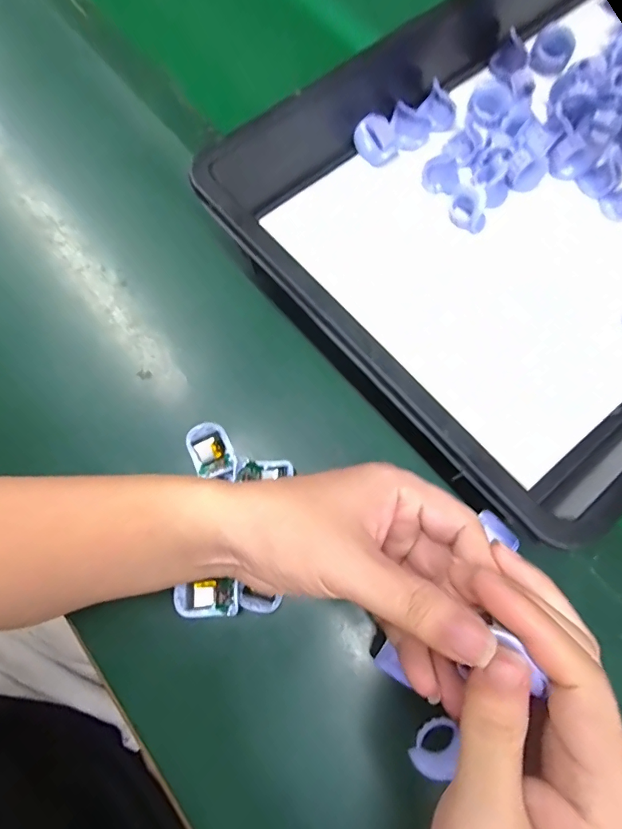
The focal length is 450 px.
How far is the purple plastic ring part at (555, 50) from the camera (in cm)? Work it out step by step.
Edge pixels: (564, 26), (540, 75)
Real size ≈ 5.3 cm
Size in pixels = √((564 - 540)² + (75 - 26)²) = 55 px
Depth = focal length · real size / size in pixels = 450 · 5.3 / 55 = 43.4 cm
